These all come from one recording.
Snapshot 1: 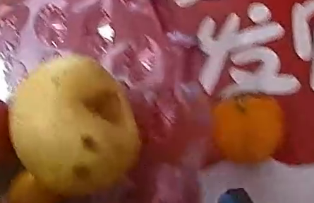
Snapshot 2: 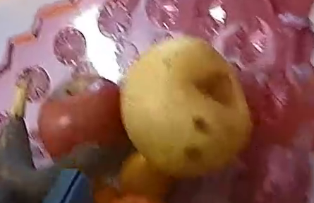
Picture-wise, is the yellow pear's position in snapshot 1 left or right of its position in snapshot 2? left
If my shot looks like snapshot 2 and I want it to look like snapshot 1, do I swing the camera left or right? right
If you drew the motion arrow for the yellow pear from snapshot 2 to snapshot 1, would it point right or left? left
